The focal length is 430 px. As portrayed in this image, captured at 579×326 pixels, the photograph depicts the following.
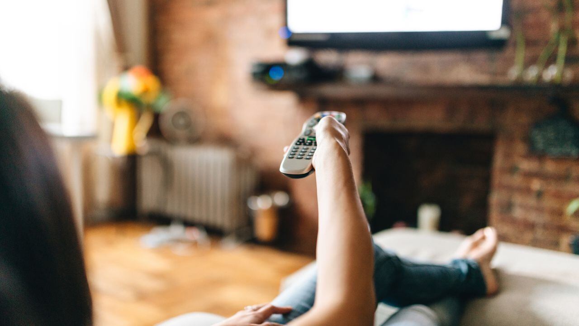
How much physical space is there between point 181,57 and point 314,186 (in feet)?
4.99

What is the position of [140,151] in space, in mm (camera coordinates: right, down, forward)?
(-1030, -76, 2947)

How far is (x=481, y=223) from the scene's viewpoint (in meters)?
2.52

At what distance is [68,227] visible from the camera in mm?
511

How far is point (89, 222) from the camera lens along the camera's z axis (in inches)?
125

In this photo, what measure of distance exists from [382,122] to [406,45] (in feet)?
1.66

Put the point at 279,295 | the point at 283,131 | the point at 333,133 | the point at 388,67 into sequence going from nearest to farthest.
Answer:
the point at 333,133
the point at 279,295
the point at 388,67
the point at 283,131

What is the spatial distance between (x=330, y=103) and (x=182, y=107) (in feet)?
3.68

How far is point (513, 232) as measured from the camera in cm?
214

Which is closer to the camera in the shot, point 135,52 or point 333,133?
point 333,133

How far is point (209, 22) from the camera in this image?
10.3 ft

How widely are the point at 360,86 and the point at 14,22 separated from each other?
2170mm

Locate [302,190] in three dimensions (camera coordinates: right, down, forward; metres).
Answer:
(0.09, 0.18, 2.80)

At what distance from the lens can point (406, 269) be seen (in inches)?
39.7

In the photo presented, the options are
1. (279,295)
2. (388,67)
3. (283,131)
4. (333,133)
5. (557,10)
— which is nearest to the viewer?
(333,133)

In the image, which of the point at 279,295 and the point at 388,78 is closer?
the point at 279,295

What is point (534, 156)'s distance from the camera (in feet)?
6.78

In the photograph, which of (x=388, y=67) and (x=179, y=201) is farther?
(x=179, y=201)

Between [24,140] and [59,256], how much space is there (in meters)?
0.14

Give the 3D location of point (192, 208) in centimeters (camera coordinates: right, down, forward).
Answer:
(-68, 32, 300)

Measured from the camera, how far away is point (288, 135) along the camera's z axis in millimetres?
2850

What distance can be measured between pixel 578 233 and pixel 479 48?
966 mm

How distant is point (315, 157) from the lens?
76 centimetres
